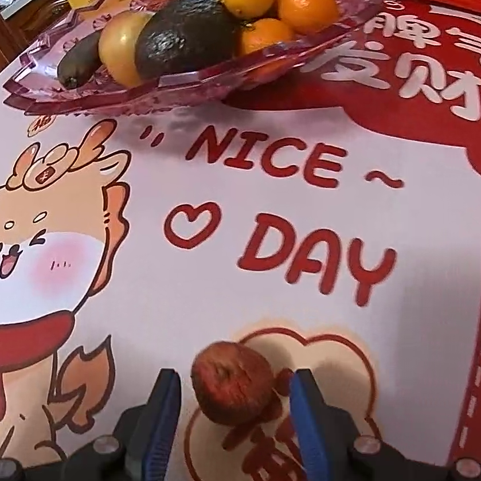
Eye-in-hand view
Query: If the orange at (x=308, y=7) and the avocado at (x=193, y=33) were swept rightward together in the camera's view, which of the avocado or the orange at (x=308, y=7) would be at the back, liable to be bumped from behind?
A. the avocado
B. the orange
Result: A.
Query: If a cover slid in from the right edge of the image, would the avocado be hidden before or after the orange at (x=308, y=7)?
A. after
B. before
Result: A.
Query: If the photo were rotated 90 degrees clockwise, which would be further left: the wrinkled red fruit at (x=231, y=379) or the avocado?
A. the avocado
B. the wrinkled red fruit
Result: B.
